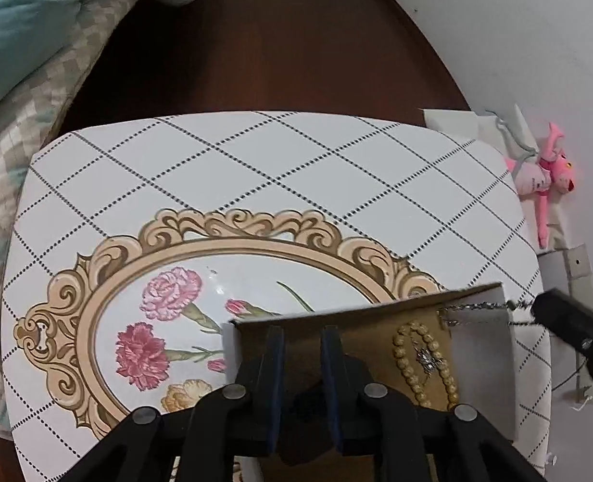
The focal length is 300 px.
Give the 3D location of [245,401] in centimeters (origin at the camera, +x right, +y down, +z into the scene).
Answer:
(-1.5, 4.6, 7.5)

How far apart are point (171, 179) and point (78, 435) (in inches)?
9.02

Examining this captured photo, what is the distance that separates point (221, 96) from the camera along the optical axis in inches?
32.90

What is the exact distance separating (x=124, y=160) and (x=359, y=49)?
115.8 centimetres

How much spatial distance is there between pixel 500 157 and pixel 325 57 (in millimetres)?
905

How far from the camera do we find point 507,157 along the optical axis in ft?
2.121

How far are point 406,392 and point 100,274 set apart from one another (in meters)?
0.255

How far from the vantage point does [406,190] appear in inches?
10.18

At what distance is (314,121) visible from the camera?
268 millimetres

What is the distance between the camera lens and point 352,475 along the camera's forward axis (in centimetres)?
16.9

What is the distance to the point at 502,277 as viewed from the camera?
9.72 inches

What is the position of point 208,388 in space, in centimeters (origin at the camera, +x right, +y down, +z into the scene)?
(-6.2, 10.2, 18.0)

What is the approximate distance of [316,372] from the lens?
19.2 centimetres

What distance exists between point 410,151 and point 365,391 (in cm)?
25.9

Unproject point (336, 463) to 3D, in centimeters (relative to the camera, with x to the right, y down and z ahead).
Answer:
(2.9, 16.4, 17.1)

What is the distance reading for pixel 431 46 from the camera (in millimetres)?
1016

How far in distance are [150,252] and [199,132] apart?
0.117 meters

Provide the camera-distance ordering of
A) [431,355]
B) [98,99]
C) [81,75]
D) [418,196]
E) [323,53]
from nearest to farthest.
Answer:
[431,355], [418,196], [81,75], [98,99], [323,53]

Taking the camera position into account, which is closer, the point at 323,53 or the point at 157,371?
the point at 157,371

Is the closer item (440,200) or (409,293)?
(409,293)

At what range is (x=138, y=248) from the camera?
20.5cm

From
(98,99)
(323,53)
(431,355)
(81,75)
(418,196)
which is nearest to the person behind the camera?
(431,355)

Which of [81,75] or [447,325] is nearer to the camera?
[447,325]
